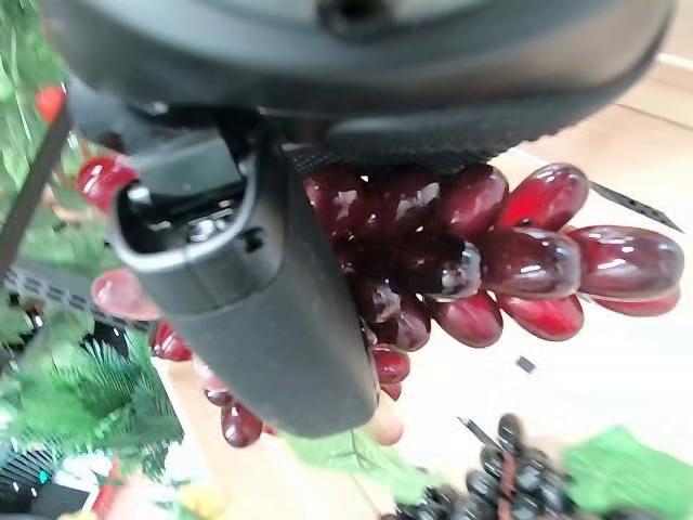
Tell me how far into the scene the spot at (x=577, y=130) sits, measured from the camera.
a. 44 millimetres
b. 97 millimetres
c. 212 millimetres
c
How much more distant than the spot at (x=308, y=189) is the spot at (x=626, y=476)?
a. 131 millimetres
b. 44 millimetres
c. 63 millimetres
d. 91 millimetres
d
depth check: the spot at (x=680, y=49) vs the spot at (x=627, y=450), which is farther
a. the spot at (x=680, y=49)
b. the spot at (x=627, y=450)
b
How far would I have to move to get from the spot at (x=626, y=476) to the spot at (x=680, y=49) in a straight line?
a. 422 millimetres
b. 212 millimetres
b
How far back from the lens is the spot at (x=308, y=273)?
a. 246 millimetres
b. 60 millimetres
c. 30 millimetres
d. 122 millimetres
b
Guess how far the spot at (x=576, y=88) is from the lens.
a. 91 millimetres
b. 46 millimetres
b
